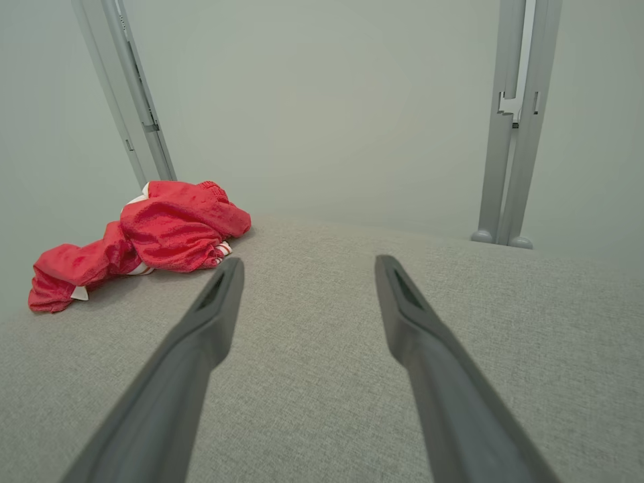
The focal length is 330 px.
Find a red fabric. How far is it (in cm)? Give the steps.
Location: (172, 227)
Edges: (33, 266), (238, 208)
Size in the image = √((238 - 33)² + (266 - 208)²) = 213 px
Real size ≈ 26.1 cm
Depth = focal length × real size / size in the image = 330 × 26.1 / 213 = 40.4 cm
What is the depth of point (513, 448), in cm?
5.3
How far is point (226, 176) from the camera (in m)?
1.028
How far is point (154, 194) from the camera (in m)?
0.457
